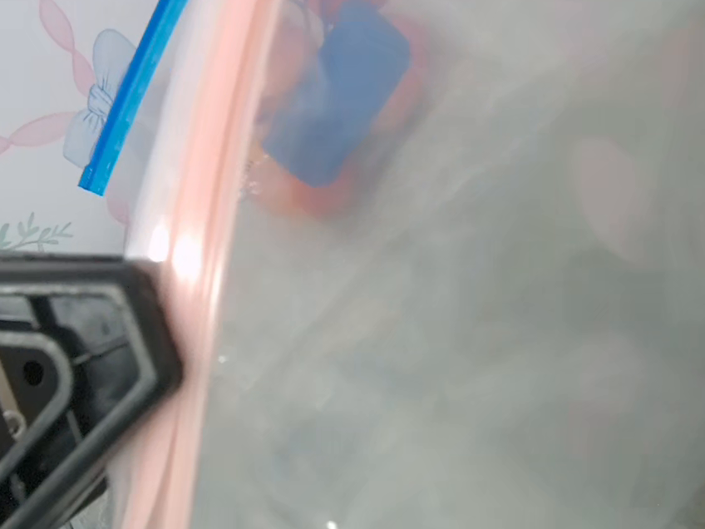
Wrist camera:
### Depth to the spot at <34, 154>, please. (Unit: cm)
around 53.2 cm

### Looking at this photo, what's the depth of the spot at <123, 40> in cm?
around 58.0 cm

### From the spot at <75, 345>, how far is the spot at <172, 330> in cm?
around 1.4 cm

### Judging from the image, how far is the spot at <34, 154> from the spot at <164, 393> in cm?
around 57.5 cm

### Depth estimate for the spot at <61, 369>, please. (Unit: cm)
around 6.6 cm

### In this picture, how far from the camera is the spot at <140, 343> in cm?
around 6.3 cm

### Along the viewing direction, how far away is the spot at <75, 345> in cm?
around 6.6 cm

